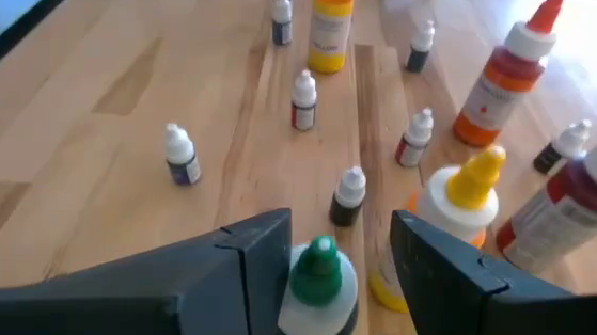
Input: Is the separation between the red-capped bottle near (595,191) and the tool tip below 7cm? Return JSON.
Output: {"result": false}
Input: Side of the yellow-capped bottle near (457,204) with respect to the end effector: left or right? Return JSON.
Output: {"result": "right"}
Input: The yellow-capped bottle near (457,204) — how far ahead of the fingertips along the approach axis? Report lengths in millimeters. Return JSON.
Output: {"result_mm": 19}
